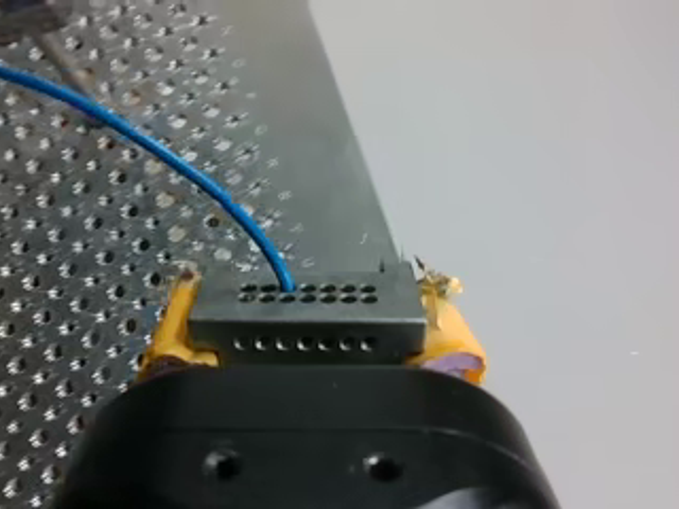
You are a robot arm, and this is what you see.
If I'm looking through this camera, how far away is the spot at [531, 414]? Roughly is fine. 38 centimetres
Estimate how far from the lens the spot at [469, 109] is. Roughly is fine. 40 centimetres
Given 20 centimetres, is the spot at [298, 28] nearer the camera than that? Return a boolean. False
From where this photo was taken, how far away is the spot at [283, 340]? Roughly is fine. 11 centimetres
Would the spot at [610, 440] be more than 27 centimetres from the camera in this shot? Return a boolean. True
